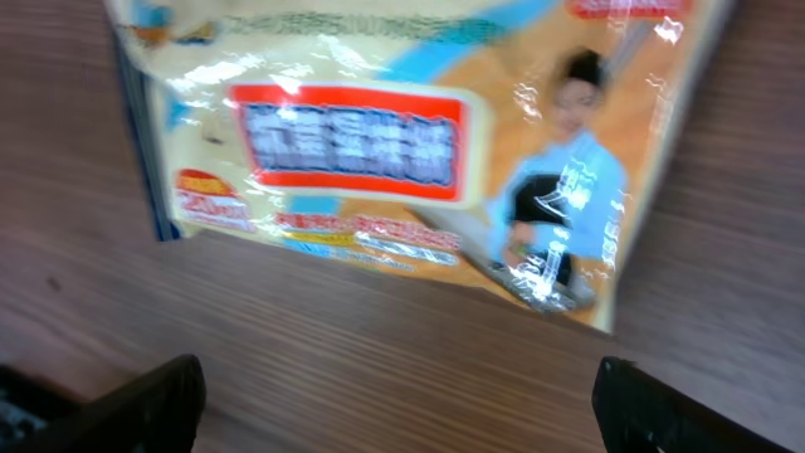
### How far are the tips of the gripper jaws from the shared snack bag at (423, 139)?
0.077 m

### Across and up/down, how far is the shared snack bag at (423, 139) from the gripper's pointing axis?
right by 0.008 m, up by 0.041 m

